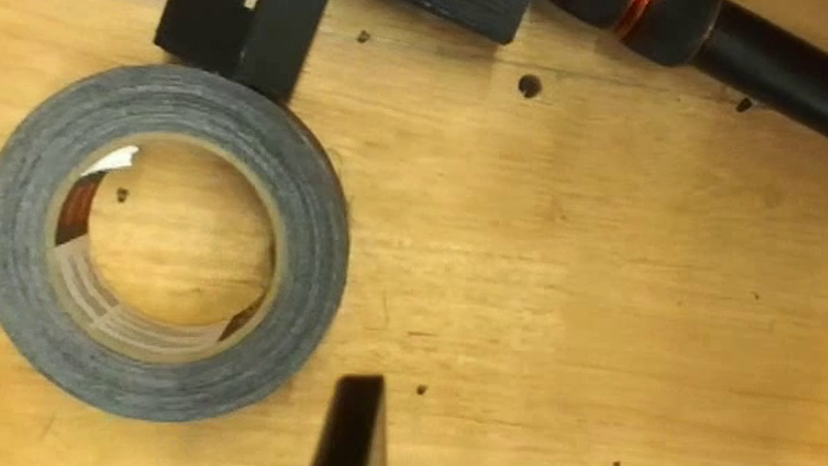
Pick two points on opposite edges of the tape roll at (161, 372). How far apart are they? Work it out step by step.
Actual span ≈ 12.5 cm
Edges: (84, 399), (240, 86)
Span in pixels = √((240 − 84)² + (399 − 86)²) = 350 px
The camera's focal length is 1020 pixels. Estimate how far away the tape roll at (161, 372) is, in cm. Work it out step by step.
Distance from the camera = focal length × actual span ÷ span in pixels = 1020 × 12.5 ÷ 350 = 36.4 cm
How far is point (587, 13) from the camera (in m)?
0.370
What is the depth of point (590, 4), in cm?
36.6
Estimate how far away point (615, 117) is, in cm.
41.6
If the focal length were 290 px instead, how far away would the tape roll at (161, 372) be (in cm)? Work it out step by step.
Distance from the camera = focal length × actual span ÷ span in pixels = 290 × 12.5 ÷ 350 = 10.4 cm
